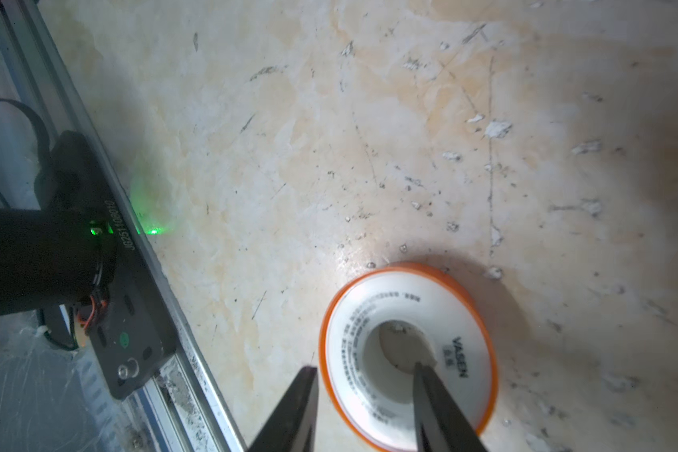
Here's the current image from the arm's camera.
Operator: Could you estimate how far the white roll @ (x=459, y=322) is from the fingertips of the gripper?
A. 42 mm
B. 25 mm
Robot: A.
